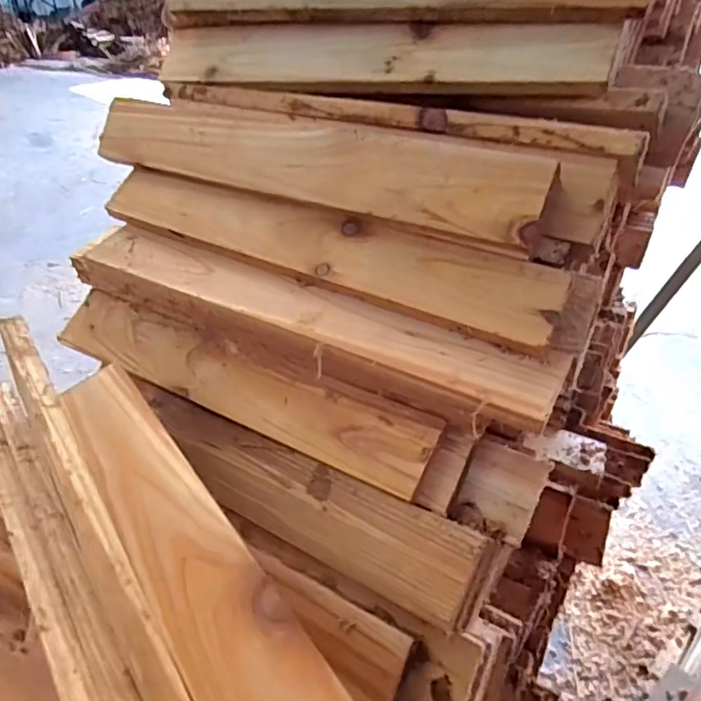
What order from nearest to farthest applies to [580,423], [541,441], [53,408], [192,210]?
[53,408] → [192,210] → [541,441] → [580,423]

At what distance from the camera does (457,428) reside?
18.04 inches

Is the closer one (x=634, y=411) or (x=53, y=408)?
(x=53, y=408)

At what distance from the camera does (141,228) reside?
1.978 ft

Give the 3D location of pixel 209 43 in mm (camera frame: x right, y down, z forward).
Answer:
(-161, -350, 627)

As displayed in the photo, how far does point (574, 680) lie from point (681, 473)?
0.964 meters

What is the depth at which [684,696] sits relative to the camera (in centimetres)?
51.1

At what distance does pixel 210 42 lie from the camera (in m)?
0.627

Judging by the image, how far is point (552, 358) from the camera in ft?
1.404

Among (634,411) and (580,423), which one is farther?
(634,411)

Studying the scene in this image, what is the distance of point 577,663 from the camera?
1.318 meters

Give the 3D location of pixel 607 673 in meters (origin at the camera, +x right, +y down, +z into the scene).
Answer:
(0.610, 0.768, 1.308)

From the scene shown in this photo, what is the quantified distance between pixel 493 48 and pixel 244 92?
271 mm

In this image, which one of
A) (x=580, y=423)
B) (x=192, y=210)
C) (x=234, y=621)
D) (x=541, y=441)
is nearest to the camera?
(x=234, y=621)

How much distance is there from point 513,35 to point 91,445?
50.9 cm

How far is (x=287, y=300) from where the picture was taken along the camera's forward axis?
19.92 inches

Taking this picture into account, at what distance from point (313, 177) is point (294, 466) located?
0.875 ft

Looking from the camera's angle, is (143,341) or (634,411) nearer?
(143,341)

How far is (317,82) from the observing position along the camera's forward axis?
0.569 meters

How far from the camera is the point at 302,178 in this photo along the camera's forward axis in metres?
0.519

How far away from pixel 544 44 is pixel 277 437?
41.4 cm

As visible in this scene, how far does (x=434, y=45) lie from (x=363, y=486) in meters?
0.413

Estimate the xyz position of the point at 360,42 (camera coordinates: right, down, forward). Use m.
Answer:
(0.010, -0.307, 0.549)
